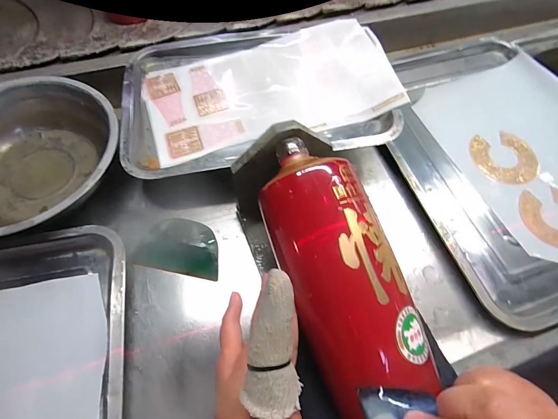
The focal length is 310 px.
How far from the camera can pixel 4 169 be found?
372 mm

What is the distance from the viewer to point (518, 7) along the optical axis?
1.845 ft

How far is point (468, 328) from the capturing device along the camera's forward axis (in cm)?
30.8

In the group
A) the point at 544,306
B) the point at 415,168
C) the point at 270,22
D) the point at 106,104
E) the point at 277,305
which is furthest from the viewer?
the point at 270,22

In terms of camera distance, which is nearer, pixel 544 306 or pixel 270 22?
pixel 544 306

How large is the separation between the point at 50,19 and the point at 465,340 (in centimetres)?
70.5

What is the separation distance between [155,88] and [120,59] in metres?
0.078

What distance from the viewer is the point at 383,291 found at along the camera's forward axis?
0.195 metres

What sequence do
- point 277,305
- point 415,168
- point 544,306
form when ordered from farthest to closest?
point 415,168
point 544,306
point 277,305

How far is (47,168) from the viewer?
1.236ft

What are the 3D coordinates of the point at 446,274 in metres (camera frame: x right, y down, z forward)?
(0.184, 0.071, 0.336)

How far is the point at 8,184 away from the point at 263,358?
0.393m

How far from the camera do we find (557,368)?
0.846 metres

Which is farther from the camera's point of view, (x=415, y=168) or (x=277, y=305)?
(x=415, y=168)

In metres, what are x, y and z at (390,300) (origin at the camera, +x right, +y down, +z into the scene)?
(0.071, 0.058, 0.195)

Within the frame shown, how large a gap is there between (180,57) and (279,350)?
0.400 meters

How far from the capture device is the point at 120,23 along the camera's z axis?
471 mm

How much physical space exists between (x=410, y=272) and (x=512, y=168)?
21.7cm

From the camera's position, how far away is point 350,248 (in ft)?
0.651

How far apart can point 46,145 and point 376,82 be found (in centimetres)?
42.1

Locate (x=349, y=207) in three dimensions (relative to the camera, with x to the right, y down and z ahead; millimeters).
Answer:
(48, -1, 209)

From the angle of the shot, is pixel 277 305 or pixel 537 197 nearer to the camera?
pixel 277 305

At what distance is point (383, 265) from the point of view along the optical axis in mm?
202
